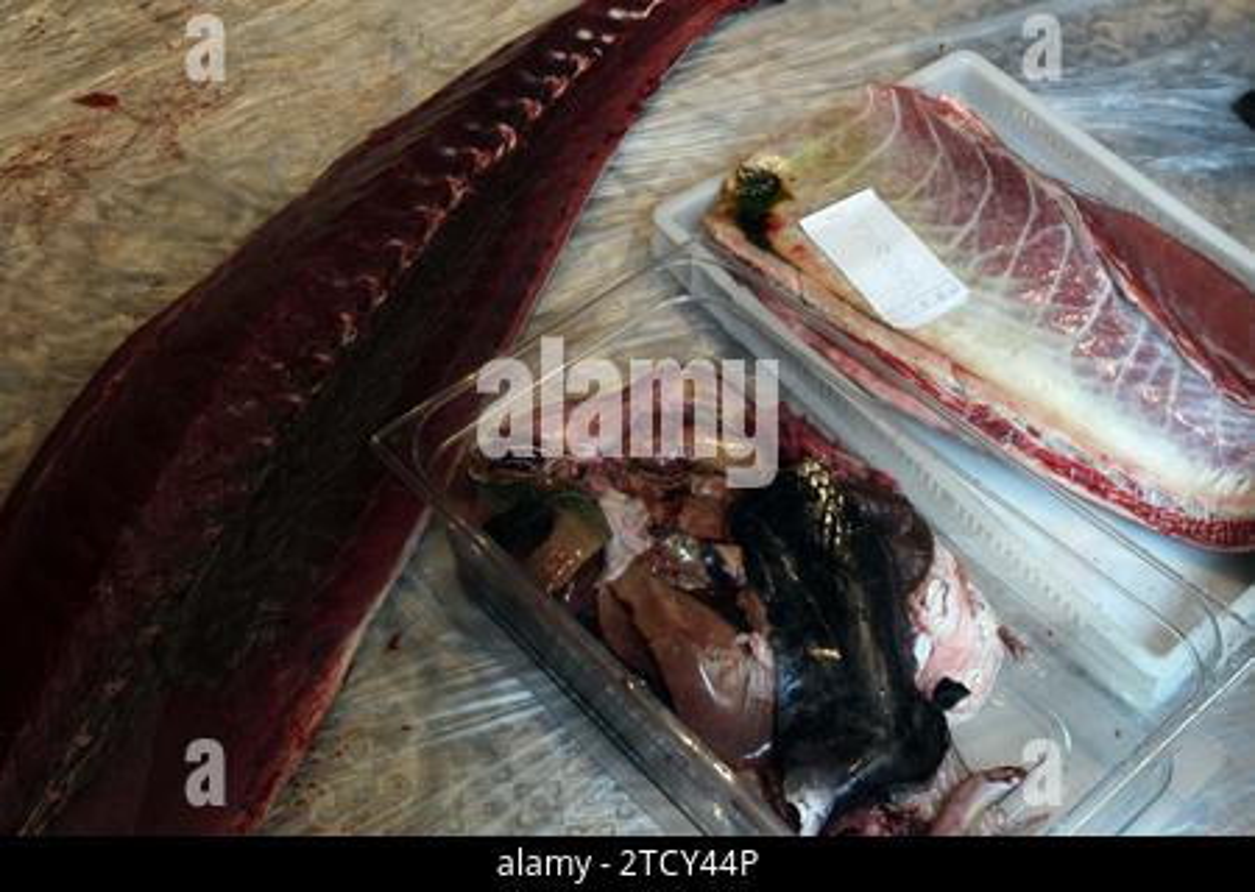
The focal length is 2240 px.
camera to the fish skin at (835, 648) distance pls 84.7 cm
